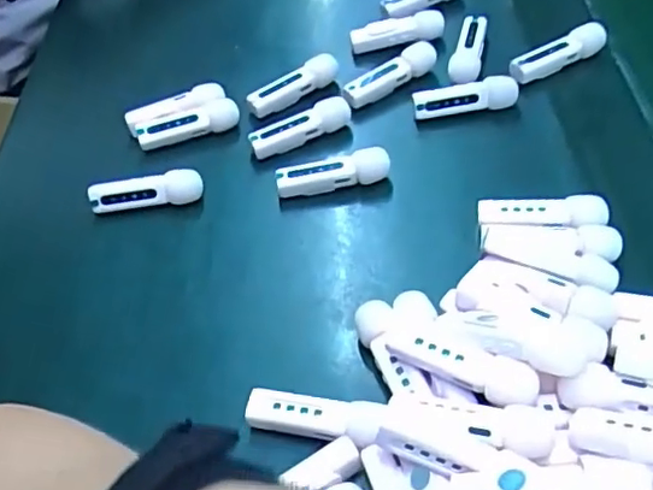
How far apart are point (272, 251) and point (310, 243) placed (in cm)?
2.1

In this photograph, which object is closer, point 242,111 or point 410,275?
point 410,275

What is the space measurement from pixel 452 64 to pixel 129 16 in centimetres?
33.7

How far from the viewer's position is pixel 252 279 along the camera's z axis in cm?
36.3

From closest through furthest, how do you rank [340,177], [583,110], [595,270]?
[595,270], [340,177], [583,110]

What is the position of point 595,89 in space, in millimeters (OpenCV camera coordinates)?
(170, -98, 437)

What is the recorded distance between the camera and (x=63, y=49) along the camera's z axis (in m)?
0.69

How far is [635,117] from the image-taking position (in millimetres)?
428

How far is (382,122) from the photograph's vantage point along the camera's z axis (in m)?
0.44

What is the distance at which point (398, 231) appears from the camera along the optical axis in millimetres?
380

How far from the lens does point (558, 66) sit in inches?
17.28

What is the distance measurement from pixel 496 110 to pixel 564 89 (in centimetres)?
5.0

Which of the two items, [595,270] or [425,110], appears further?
[425,110]

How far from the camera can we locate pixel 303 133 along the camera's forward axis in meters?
0.41

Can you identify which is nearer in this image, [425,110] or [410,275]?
[410,275]

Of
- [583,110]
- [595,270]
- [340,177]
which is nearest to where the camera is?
[595,270]

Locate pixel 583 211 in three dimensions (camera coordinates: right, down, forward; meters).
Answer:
(0.128, -0.017, 0.345)

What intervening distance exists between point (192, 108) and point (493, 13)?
0.21 metres

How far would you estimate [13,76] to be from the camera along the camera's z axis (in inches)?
27.96

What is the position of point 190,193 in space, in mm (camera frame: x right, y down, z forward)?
(-78, -30, 395)

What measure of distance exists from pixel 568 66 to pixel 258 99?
0.20 metres

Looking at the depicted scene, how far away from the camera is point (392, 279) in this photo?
354mm

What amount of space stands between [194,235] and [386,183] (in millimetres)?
114
